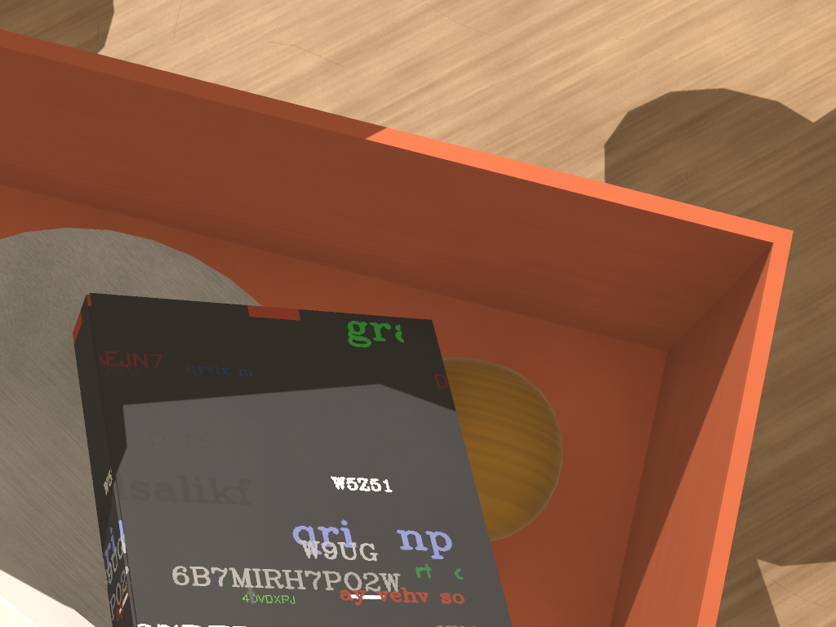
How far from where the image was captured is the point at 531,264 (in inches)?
34.25

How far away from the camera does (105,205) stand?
92.4 cm

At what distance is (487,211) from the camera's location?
2.690ft

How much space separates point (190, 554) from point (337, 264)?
20.5cm

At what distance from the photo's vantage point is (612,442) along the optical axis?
3.058ft

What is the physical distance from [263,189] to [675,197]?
192 millimetres

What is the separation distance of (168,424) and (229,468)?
25mm

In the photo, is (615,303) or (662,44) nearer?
(615,303)

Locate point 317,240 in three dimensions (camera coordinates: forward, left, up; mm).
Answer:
(903, 38, 28)

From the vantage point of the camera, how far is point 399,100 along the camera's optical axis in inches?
37.73

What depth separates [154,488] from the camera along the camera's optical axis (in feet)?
2.511

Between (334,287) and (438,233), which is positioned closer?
(438,233)

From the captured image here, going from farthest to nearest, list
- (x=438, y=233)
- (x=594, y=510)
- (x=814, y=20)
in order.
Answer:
(x=814, y=20) > (x=594, y=510) > (x=438, y=233)

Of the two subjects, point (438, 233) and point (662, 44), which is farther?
point (662, 44)

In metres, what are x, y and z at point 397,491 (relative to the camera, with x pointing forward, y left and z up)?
(0.800, 0.007, -0.060)

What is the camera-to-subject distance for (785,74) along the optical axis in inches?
38.54

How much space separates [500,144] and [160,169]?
0.528 ft

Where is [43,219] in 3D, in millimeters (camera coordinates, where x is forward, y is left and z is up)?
(928, 146, 37)

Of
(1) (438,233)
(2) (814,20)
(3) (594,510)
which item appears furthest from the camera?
(2) (814,20)

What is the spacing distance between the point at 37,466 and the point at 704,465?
233 millimetres

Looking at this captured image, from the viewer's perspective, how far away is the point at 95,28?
951 mm

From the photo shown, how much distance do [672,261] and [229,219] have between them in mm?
178

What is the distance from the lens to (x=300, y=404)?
811 millimetres
